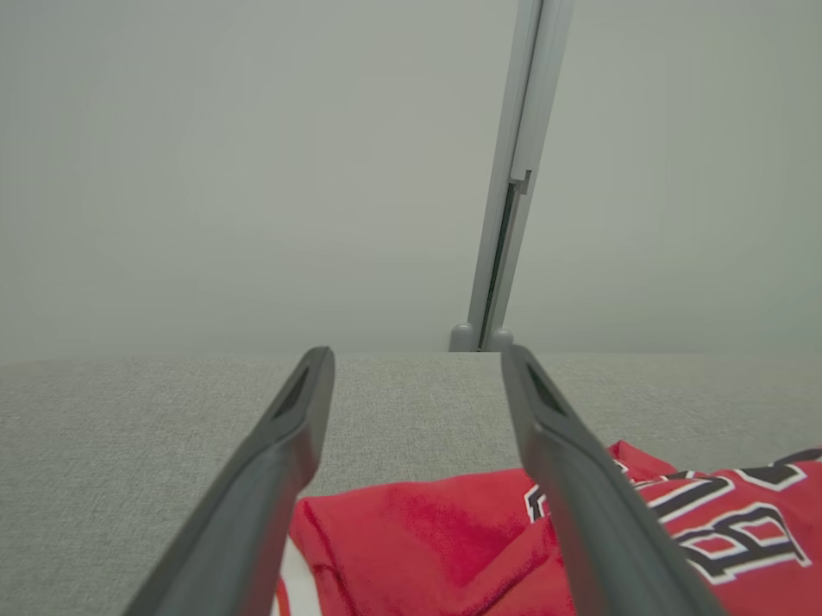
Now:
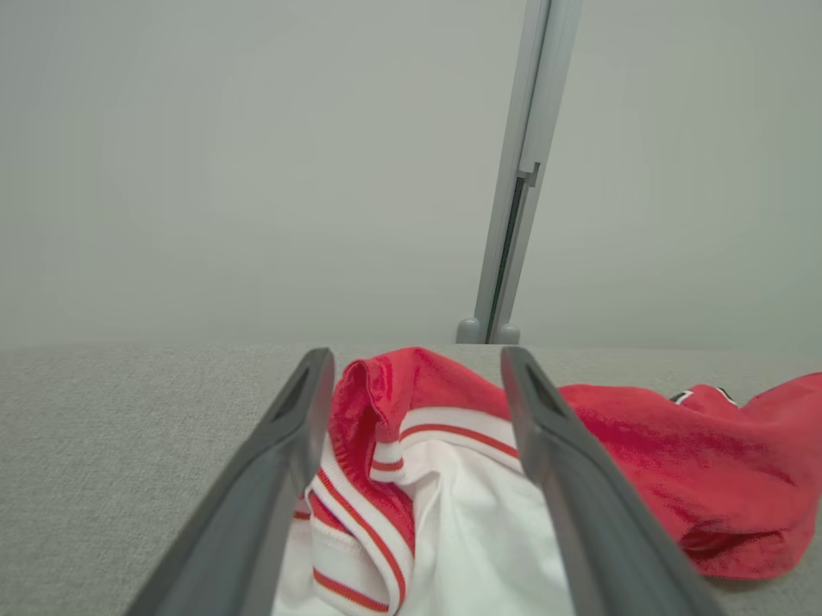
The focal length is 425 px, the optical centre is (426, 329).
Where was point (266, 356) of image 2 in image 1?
[266, 370]
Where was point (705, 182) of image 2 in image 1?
[691, 188]
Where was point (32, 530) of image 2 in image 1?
[45, 555]
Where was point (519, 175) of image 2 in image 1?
[511, 182]
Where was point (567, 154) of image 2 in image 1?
[557, 162]
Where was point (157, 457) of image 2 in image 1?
[165, 477]
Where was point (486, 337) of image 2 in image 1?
[480, 341]
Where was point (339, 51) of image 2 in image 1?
[331, 61]
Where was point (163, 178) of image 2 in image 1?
[154, 187]
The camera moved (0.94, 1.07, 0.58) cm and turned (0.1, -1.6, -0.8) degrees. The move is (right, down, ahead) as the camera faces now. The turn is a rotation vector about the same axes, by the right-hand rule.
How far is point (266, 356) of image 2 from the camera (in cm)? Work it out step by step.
In image 1: (266, 370)
Lens distortion: small
With the camera's turn undone = (266, 370) rotated by (-0.1, 1.6, 0.8) degrees = (279, 368)
Parallax in x = 279 − 266 = 13 px
Pixels from centre = 279 − 426 = -147 px
Depth = (focal length × move right − pixels from centre × move ahead) ÷ parallax = (425 × 0.94 − (-147) × 0.58) ÷ 13 = (399.5 − (-85.26)) ÷ 13 = 484.76 ÷ 13 = 37.3 cm
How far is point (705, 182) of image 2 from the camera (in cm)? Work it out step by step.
In image 1: (691, 188)
Lens distortion: small
With the camera's turn undone = (691, 188) rotated by (-0.1, 1.6, 0.8) degrees = (710, 190)
Parallax in y = 190 − 182 = 8 px, too small to triangulate
Depth ≈ 64.3 cm
